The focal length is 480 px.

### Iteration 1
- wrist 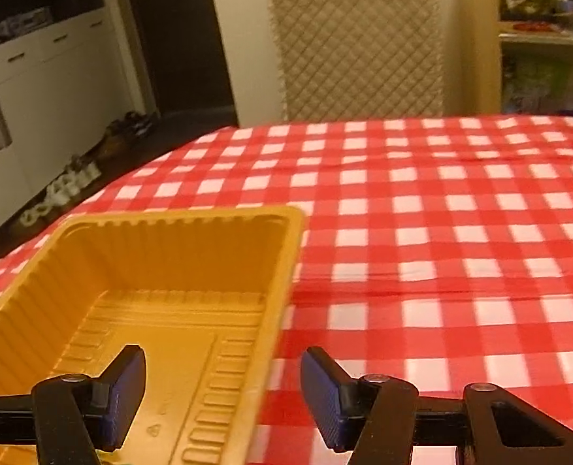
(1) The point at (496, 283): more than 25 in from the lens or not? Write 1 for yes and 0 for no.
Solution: 0

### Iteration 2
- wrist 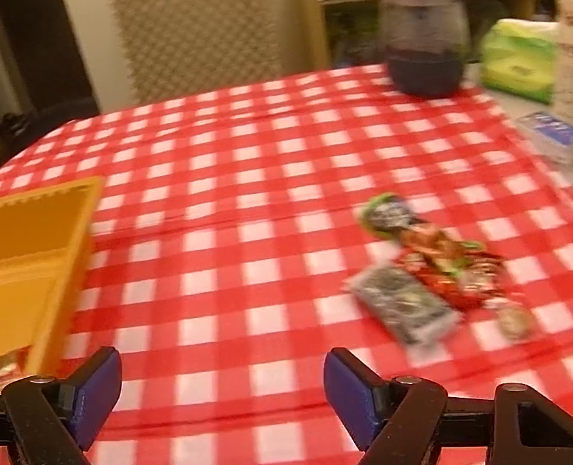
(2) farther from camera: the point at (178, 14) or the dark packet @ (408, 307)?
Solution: point at (178, 14)

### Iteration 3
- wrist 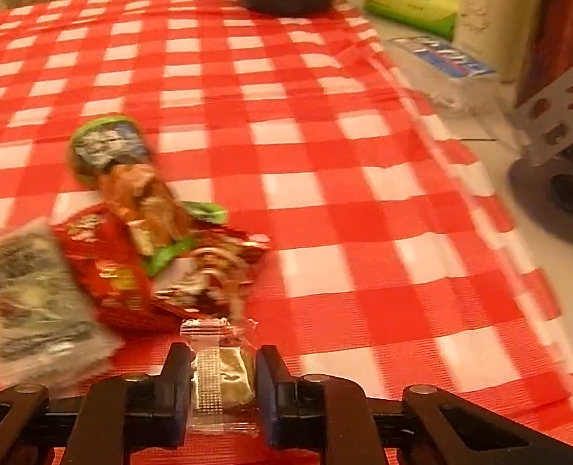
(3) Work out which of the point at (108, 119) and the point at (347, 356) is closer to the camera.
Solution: point at (347, 356)
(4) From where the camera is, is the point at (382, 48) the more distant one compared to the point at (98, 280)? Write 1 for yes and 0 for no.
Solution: 1
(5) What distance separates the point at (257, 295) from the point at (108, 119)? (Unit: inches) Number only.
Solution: 5.6
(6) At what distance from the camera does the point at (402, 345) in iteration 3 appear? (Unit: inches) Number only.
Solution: 7.3
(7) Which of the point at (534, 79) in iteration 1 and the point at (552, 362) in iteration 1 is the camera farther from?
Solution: point at (534, 79) in iteration 1

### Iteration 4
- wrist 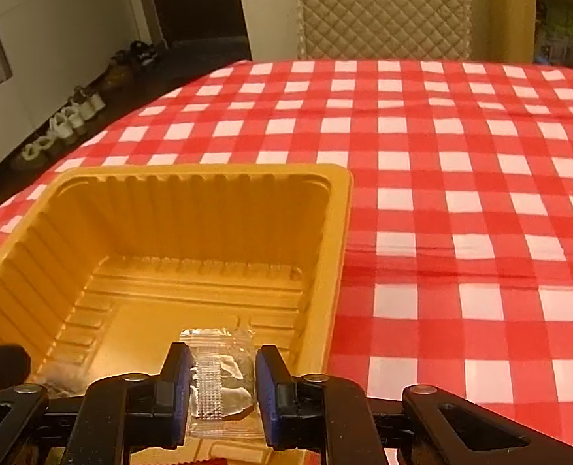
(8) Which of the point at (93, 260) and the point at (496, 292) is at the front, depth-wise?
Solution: point at (496, 292)
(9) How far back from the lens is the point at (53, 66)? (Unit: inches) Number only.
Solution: 88.2
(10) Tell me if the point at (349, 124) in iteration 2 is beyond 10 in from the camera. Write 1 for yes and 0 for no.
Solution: 1

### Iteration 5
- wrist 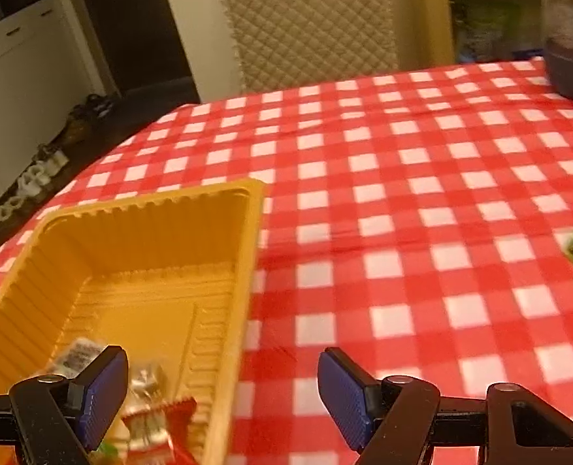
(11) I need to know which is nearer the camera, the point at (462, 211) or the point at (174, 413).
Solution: point at (174, 413)
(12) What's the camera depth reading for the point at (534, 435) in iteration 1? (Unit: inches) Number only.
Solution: 2.9
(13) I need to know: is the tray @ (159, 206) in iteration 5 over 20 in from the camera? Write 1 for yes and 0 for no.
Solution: 0

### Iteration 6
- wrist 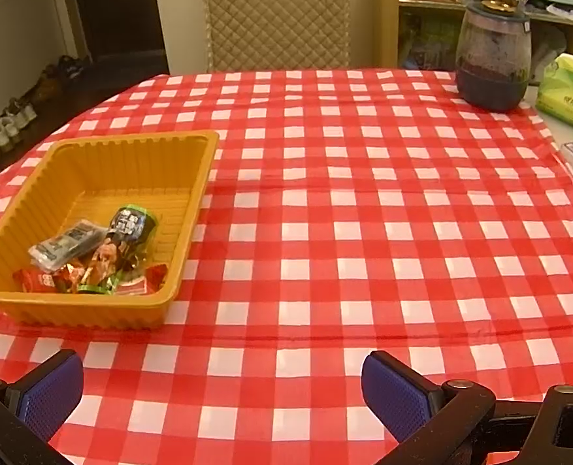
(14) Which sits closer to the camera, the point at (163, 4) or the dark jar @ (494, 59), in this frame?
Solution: dark jar @ (494, 59)
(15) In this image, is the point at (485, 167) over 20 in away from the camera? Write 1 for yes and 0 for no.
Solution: 1
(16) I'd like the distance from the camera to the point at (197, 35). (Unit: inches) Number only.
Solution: 63.3
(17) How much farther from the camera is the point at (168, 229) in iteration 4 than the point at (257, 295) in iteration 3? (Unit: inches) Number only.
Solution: 5.4
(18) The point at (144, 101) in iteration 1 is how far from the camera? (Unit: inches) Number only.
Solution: 128.3
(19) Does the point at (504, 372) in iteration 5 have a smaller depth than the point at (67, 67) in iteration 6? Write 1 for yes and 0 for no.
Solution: 1
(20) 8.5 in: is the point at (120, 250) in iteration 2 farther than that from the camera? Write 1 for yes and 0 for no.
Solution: 1
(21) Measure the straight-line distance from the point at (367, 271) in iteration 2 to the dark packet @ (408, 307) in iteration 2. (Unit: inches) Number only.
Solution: 2.1
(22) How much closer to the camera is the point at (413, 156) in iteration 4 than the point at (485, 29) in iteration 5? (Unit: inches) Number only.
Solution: 34.9
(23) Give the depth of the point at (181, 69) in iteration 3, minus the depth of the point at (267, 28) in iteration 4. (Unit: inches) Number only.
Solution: -40.5
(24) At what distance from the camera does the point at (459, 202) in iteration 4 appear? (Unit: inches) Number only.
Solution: 14.5
